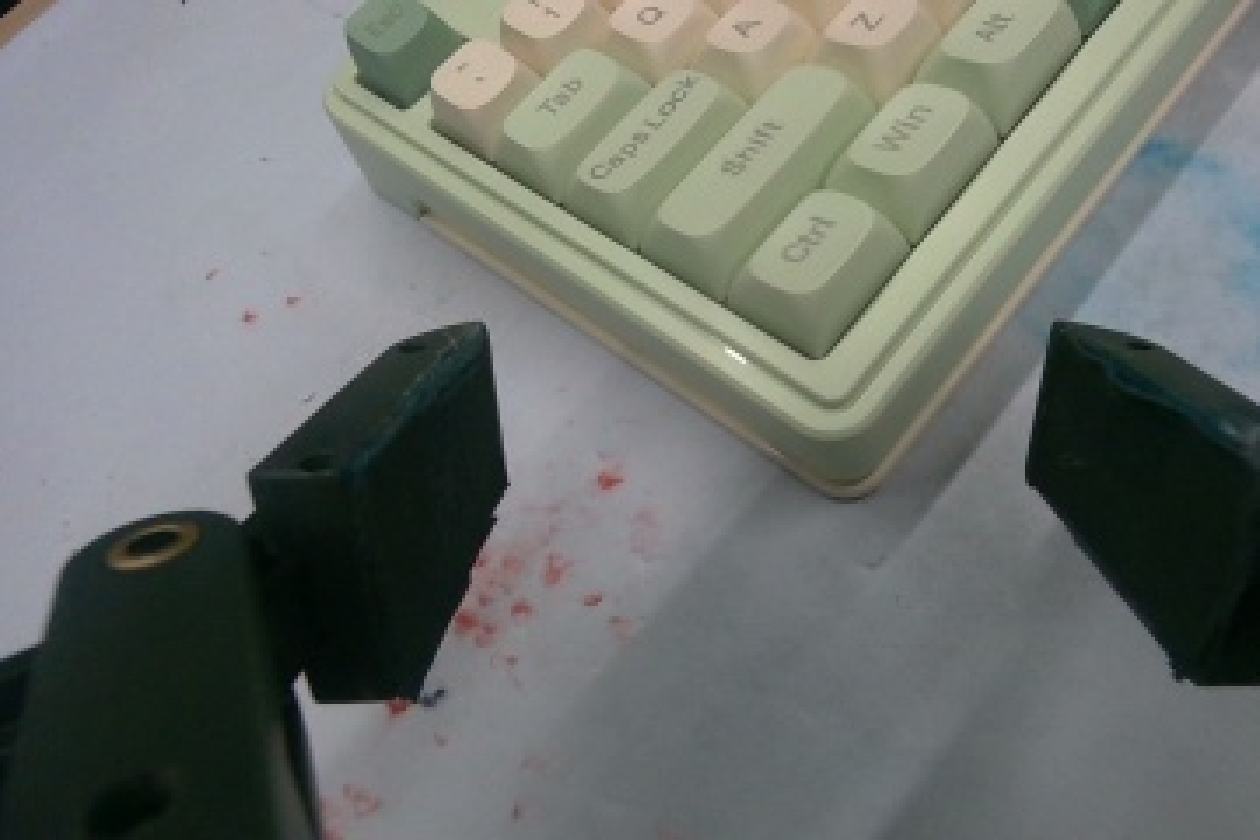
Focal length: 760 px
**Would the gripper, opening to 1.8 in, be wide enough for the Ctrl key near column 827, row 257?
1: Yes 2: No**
1

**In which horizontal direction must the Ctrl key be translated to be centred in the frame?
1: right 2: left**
2

